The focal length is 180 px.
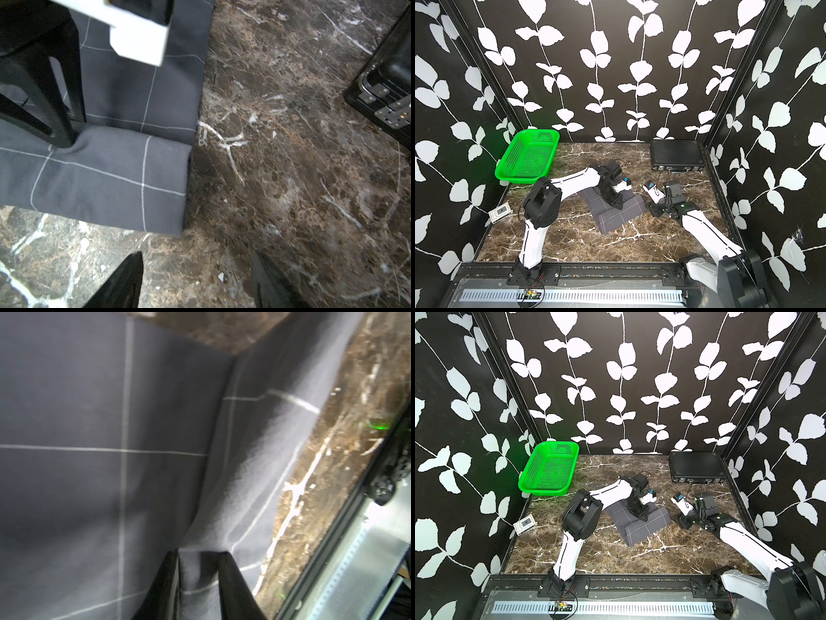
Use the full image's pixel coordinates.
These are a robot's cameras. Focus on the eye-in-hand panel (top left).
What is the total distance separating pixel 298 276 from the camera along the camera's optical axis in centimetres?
18.2

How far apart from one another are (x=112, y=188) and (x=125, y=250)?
0.06 metres

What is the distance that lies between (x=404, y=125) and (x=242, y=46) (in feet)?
0.66

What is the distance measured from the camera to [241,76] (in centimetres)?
23.6

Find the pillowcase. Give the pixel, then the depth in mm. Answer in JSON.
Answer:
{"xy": [107, 182], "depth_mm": 157}

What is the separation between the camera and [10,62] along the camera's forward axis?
0.258 ft

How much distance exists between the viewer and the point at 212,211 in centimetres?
18.9

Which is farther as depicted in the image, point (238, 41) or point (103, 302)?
point (238, 41)

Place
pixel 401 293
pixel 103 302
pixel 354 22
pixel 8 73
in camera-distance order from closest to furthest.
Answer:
pixel 103 302
pixel 8 73
pixel 401 293
pixel 354 22

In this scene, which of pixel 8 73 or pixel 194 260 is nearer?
pixel 8 73

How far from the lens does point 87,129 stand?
0.513ft

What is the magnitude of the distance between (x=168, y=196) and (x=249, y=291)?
0.384ft

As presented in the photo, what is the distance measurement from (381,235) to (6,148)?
1.286ft

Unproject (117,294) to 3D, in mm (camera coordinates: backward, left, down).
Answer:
(-62, 32, 48)

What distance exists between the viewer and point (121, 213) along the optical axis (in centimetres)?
15.8

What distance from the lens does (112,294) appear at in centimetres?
6.2

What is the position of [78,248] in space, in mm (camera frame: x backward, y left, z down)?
(-167, 126, 87)

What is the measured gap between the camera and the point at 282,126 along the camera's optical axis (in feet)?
0.74
